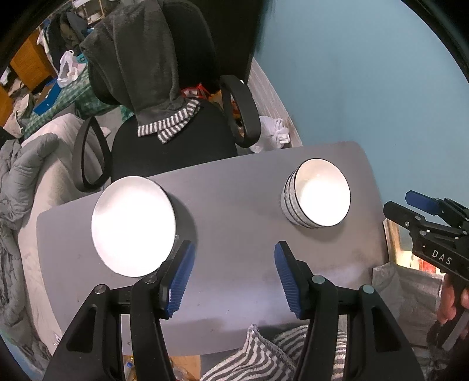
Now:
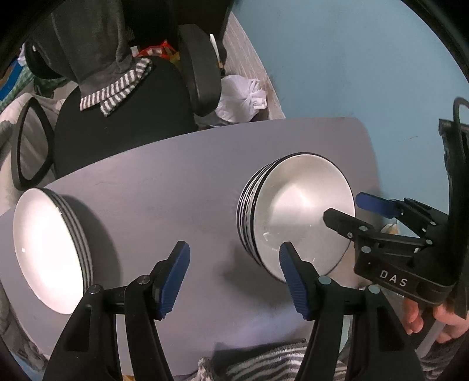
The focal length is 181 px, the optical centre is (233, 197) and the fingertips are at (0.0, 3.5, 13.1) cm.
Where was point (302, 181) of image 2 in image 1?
[318, 179]
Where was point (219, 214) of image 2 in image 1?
[263, 212]
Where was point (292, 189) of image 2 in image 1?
[311, 187]
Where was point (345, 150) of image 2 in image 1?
[348, 164]
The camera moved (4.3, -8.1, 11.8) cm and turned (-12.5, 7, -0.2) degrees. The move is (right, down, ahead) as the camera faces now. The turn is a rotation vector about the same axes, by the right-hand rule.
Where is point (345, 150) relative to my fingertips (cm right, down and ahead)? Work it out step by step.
Match in image 1: (348, 164)
Lens distortion: significant, but it mostly cancels in the depth
Corrected for the turn = (348, 164) rotated by (12.5, -7, 0.2) degrees = (325, 125)
Parallax in y = 125 − 150 = -25 px
Pixels from centre = 125 − 197 = -72 px
Depth = (focal length × move down − pixels from centre × move ahead) / parallax = (181 × (-8.1) − (-72) × 11.8) / (-25) = (-1466.1 − (-849.6)) / (-25) = -616.5 / (-25) = 24.7 cm
Right of the camera ≈ 18.3 cm
Down from the camera ≈ -7.7 cm
Offset = (right, down, depth) − fingertips = (18.3, -7.7, 24.7) − (0.0, 3.5, 13.1) = (18.3, -11.2, 11.6) cm
Would closing now pinch that exact spot? no
